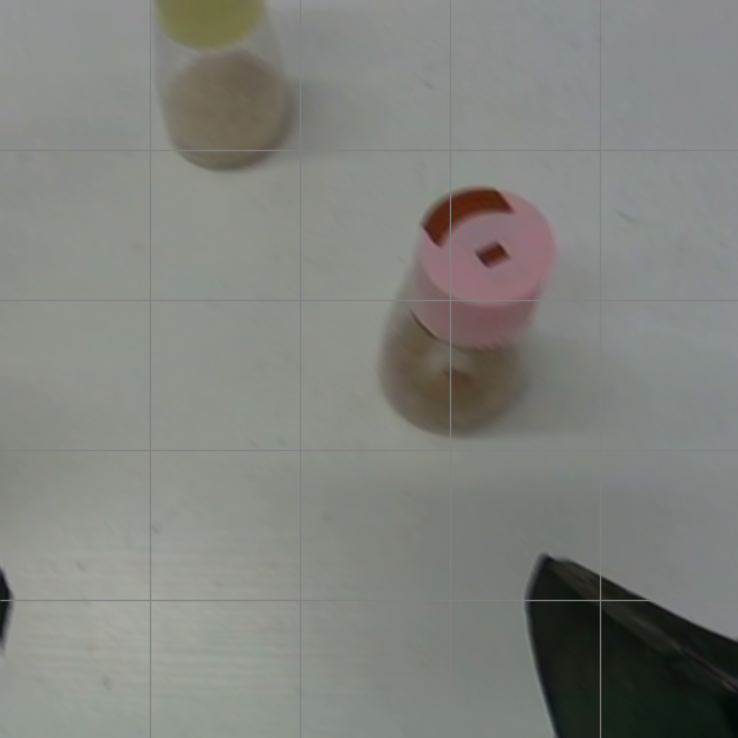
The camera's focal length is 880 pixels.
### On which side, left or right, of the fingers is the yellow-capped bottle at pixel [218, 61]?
left

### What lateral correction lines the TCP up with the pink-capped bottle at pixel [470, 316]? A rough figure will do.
69mm right

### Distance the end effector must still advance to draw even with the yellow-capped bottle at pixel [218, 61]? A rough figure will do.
290mm

